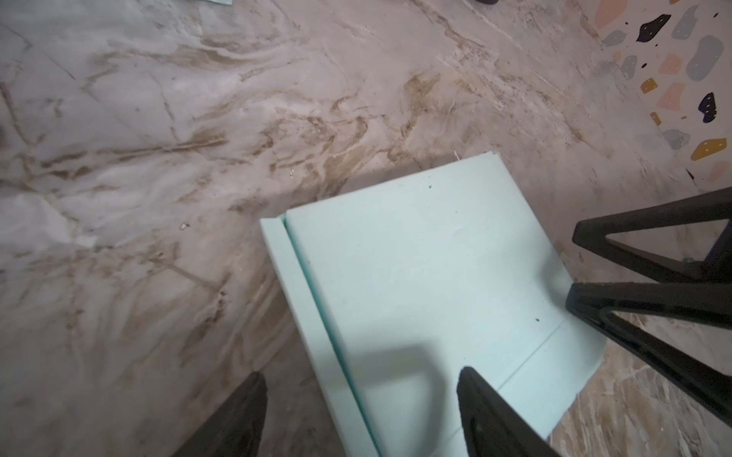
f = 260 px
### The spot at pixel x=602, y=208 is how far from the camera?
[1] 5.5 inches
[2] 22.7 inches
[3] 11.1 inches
[3]

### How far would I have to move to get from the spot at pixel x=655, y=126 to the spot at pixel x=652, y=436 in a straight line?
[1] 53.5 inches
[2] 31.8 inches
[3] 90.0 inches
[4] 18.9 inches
[4]

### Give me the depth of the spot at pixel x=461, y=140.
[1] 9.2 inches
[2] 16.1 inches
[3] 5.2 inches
[1]

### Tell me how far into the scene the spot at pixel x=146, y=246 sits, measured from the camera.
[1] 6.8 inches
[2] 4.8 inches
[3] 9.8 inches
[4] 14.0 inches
[2]

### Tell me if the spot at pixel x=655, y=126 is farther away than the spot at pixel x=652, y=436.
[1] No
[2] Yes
[2]

